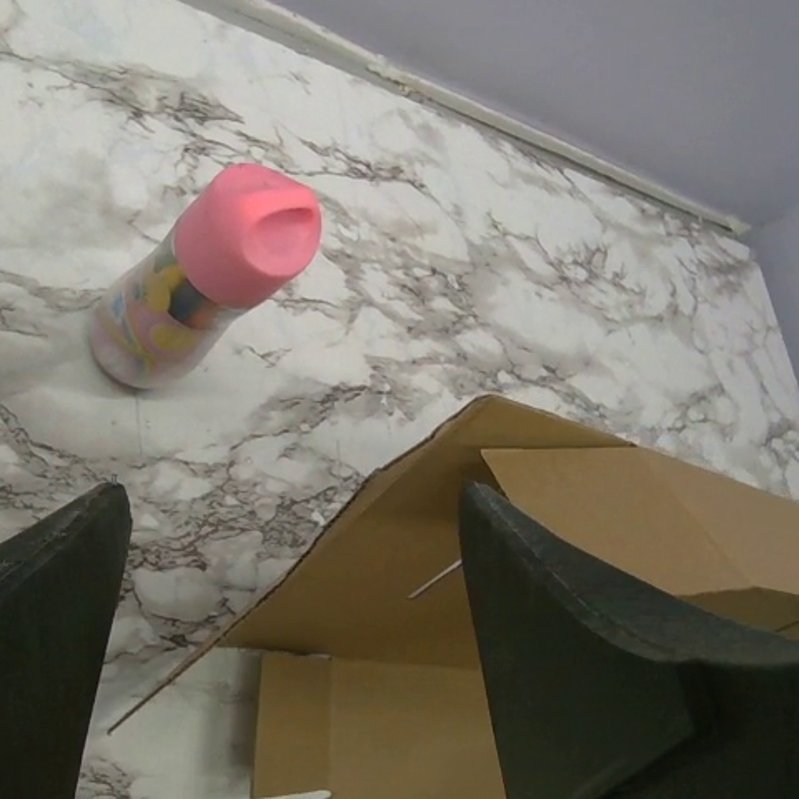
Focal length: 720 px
Do you know how far the fingertips are from the box at column 370, row 714?
1: 23.6 centimetres
2: 13.4 centimetres
3: 41.8 centimetres
Answer:
1: 23.6 centimetres
How far must I push the gripper forward so the fingertips line up with the pink cap at column 248, row 225?
1: 7.2 centimetres
2: 10.7 centimetres
3: 3.2 centimetres
4: 4.8 centimetres
Answer:
2: 10.7 centimetres
Say whether the arm needs to shift left or right to align with the pink cap at column 248, row 225.
1: right
2: left
Answer:
2: left
